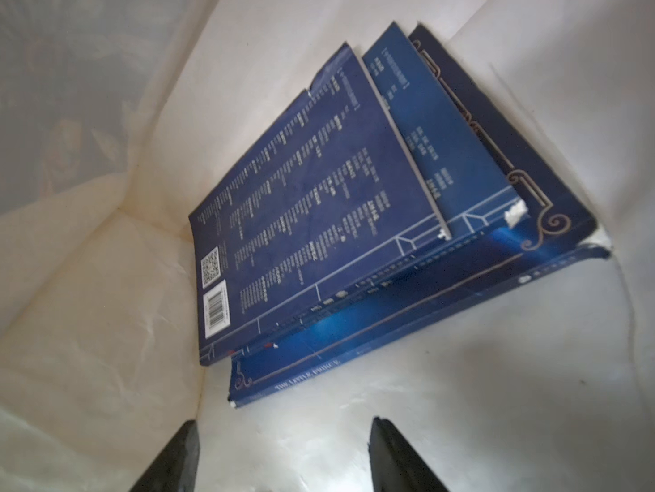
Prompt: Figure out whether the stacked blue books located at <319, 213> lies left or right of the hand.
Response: right

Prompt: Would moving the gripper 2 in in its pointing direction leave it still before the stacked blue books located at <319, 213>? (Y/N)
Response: Y

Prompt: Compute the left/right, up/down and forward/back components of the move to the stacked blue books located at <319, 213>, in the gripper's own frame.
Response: right by 0.6 in, up by 1.3 in and forward by 4.3 in

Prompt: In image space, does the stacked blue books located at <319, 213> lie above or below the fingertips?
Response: above

